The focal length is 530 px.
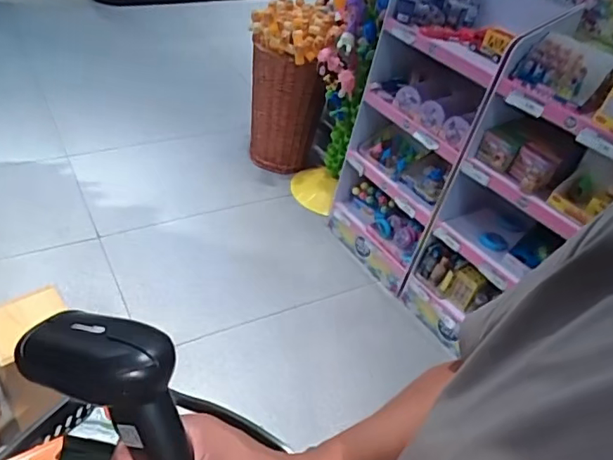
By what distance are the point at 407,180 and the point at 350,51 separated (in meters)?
0.496

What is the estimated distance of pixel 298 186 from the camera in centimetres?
241.5

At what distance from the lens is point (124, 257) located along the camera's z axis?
1903mm

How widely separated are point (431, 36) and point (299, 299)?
975 mm

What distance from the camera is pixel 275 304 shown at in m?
1.917

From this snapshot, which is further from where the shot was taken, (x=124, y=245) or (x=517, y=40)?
(x=124, y=245)

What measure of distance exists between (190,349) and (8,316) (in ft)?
2.101

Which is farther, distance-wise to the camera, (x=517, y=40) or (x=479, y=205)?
(x=479, y=205)

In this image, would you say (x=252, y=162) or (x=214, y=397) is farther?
(x=252, y=162)

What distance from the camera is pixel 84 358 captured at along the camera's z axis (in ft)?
1.008

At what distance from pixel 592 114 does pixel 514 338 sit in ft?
3.884

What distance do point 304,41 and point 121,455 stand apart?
75.07 inches

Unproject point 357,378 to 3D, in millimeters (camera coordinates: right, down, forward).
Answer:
(167, 506, 1854)

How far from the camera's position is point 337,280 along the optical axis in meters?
2.046

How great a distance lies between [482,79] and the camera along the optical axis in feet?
5.150

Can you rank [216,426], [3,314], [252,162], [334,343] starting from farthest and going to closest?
[252,162]
[334,343]
[3,314]
[216,426]

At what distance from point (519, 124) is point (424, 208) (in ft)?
1.629

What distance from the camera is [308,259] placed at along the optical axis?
210.9 centimetres

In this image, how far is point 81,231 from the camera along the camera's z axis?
193.0cm

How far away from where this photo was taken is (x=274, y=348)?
184.1 cm

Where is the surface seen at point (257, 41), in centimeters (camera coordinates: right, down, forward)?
(-19.4, -73.7, 204.9)

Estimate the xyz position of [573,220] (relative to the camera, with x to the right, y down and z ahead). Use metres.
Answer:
(0.682, -0.026, 1.471)

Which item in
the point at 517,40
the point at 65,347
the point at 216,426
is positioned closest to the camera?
the point at 65,347
